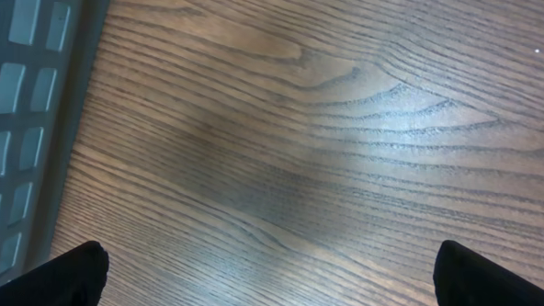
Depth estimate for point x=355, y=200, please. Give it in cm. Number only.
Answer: 20.9
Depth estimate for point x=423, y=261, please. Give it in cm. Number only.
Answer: 20.9
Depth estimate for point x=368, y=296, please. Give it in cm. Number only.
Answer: 21.7
